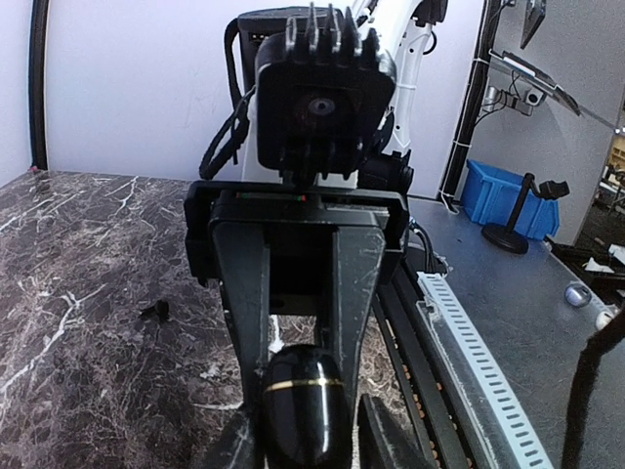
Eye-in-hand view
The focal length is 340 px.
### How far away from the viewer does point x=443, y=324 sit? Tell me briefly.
Around 36 cm.

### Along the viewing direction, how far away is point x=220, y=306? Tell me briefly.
Looks like 34 cm.

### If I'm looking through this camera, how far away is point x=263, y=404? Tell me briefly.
It's 8 cm away.

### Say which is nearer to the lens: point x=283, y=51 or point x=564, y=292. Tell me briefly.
Should be point x=283, y=51.

